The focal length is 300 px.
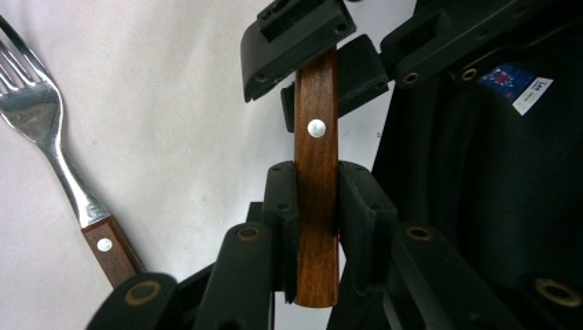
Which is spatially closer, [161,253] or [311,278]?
[311,278]

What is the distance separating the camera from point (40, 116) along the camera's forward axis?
0.130 m

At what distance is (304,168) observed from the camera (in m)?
0.087

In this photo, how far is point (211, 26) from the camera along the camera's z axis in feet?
0.495

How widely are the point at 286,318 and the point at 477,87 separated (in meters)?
0.228

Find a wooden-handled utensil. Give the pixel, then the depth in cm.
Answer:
(316, 206), 8.7 cm

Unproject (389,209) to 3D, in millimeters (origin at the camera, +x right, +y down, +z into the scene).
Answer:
(22, 10, 68)

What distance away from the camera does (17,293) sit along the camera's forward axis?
0.426 ft

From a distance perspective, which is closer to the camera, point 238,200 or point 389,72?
point 389,72

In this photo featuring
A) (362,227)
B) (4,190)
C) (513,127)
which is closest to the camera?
(362,227)

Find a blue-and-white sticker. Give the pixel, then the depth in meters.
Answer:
[516, 81], 0.238 meters

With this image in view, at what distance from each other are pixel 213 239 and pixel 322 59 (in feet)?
0.353

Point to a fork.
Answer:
(48, 138)

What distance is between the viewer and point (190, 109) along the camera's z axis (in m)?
0.149

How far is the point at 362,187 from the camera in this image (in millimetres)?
78

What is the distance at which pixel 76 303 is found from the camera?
0.447 ft

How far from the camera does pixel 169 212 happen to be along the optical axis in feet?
0.482

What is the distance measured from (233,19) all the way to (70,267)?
5.60 inches

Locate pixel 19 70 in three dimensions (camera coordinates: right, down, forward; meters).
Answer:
(-0.117, -0.041, 0.128)

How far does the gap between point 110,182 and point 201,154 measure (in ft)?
0.142
